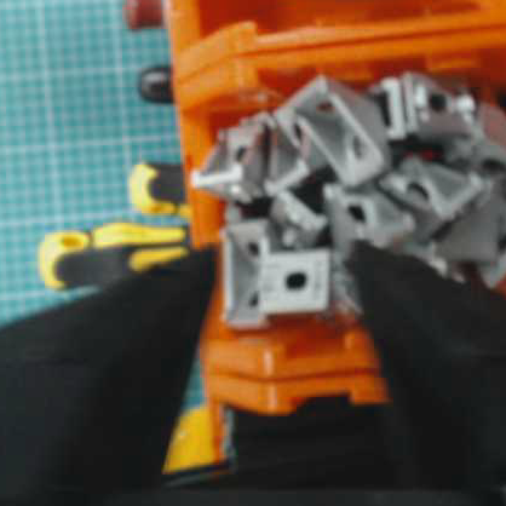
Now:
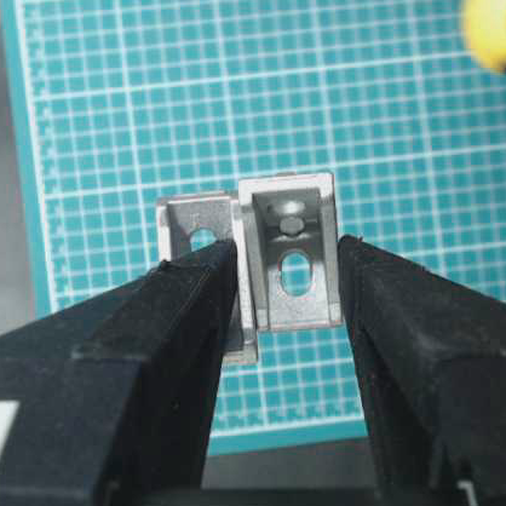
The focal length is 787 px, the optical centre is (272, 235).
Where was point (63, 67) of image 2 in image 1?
out of view
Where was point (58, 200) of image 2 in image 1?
out of view
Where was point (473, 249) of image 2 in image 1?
hidden
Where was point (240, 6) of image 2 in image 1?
[0, 171]
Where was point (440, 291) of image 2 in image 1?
on the gripper
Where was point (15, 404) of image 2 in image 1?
on the gripper
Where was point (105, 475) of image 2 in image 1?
on the gripper
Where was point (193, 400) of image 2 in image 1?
on the gripper
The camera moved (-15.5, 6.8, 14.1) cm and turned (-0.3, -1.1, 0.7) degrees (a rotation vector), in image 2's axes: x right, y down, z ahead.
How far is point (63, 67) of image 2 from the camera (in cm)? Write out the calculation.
In image 1: out of view, so can't triangulate
Depth by eye: about 38.1 cm
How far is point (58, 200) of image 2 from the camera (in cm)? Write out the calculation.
In image 1: out of view, so can't triangulate
Depth by eye: about 38.0 cm
